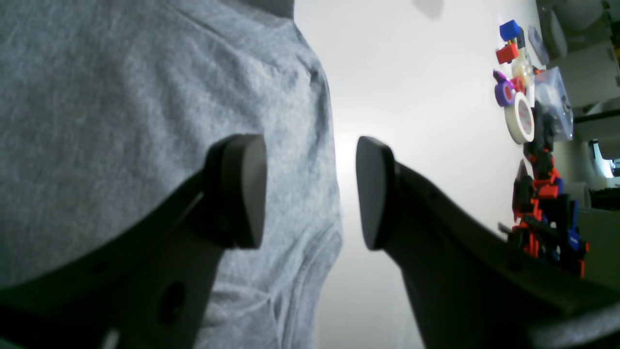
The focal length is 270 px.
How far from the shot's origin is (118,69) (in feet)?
0.546

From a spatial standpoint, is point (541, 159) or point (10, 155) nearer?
point (10, 155)

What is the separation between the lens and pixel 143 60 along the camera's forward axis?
175 mm

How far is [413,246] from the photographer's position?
0.258 feet

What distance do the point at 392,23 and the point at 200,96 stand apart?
0.303m

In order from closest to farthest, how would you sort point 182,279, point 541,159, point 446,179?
point 182,279, point 446,179, point 541,159

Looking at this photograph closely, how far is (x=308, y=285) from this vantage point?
235 millimetres

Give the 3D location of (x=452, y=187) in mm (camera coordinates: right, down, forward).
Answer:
(223, 20, 417)

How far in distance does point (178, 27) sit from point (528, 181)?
0.683 m

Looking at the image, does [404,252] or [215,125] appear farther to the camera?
[215,125]

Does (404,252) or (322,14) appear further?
(322,14)

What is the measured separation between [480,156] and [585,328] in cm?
53.3

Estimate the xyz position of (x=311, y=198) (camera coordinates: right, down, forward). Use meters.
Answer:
(0.001, 0.021, 0.248)

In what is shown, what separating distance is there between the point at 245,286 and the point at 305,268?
0.056 metres

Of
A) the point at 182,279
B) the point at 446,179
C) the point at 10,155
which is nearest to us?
the point at 182,279

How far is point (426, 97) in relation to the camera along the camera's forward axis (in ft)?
1.319

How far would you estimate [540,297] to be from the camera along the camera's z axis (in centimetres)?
4.4

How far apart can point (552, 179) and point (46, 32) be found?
2.709 feet

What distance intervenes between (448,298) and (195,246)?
2.69 inches

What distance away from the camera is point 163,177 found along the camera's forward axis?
175 mm

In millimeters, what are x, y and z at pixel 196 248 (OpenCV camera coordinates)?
(-33, 21, 77)

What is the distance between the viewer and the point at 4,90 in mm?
134

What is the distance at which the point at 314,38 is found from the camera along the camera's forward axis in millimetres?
274
